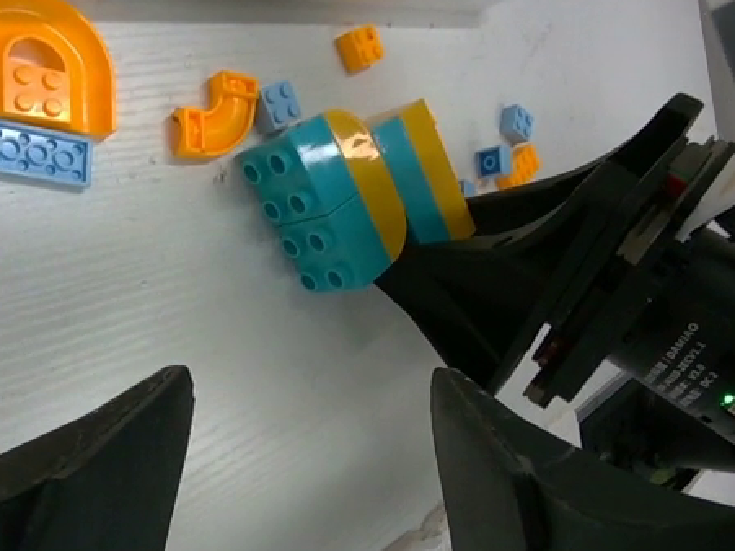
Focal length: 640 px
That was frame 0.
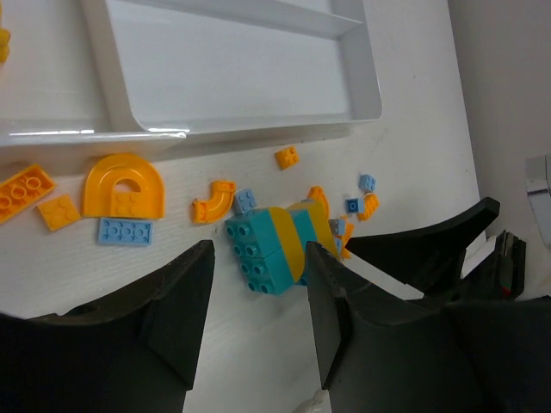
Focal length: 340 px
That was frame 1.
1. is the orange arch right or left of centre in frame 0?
Left.
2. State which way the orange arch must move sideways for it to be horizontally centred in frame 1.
Right.
